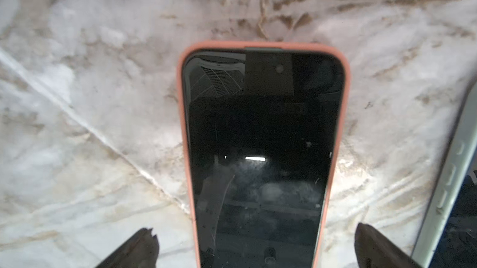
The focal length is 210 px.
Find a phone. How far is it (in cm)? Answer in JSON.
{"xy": [264, 93], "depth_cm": 8.9}
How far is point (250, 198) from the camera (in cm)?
10.8
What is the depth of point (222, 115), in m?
0.09
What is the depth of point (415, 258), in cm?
12.6
